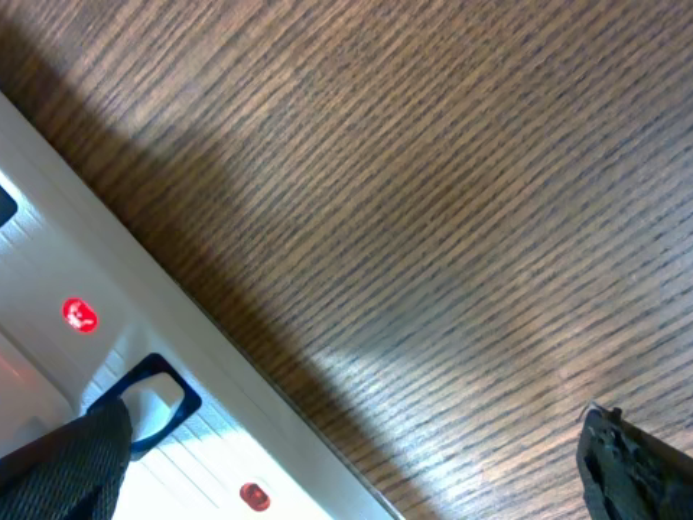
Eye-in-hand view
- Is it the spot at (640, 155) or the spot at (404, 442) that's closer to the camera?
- The spot at (640, 155).
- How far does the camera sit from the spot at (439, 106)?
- 9.0 cm.
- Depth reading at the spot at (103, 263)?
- 9.8 cm.
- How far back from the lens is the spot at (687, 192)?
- 8.6 cm.
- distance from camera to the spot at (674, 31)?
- 7.9 cm.
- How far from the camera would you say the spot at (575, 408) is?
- 10.3 cm.
